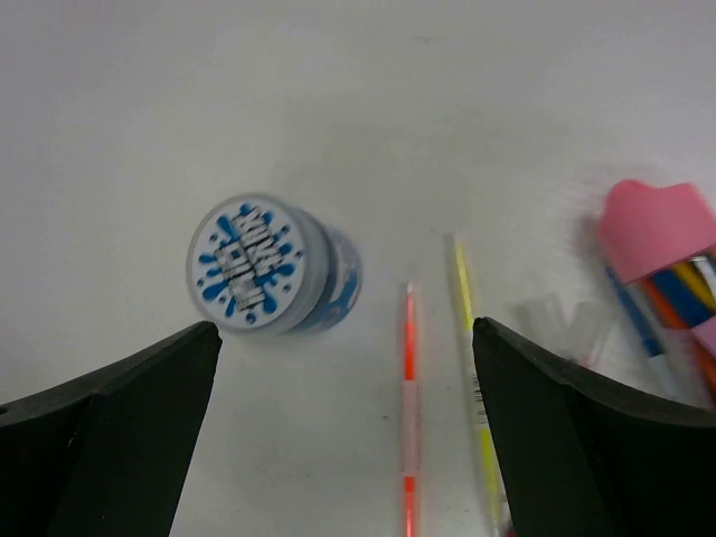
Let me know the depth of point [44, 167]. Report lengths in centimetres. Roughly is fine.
34 cm
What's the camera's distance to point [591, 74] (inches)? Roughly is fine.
9 in
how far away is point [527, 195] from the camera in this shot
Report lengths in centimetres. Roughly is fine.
23 cm
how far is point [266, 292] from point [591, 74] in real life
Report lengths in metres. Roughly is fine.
0.20 m
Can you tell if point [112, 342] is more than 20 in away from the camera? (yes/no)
no
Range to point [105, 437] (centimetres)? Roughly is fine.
8 cm
